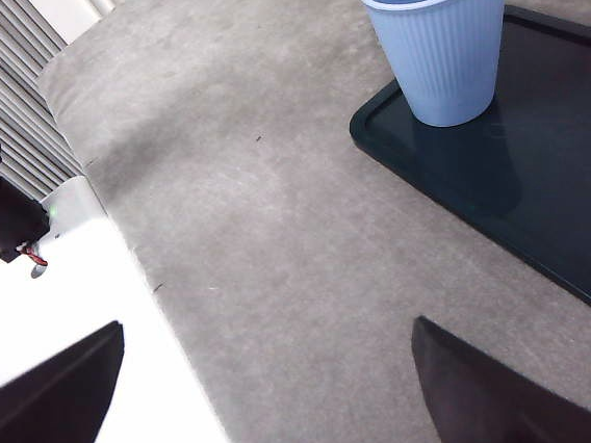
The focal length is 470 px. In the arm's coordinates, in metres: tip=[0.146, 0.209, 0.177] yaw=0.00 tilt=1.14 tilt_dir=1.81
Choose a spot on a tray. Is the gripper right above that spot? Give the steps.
Tray: pixel (509, 170)
Going straight down, the gripper lands: below the image
Error right in the image ≈ 0.094 m
Error up in the image ≈ 0.157 m
Image right, in the arm's axes = (cos(yaw), sin(yaw)) = (cos(0.00), sin(0.00)) = (1.000, 0.000)
Image up, in the arm's axes = (-sin(yaw), cos(yaw)) = (0.000, 1.000)
Move = error right · image right + error up · image up = 0.094 · (1.000, 0.000) + 0.157 · (0.000, 1.000) = (0.094, 0.157) m
New position = tip + move = (0.146, 0.209) + (0.094, 0.157) = (0.240, 0.366) m
Distance to move = √(0.094² + 0.157²) = 0.183 m
Lined up (within 0.02 m)? 0.183 ≥ 0.02, so no
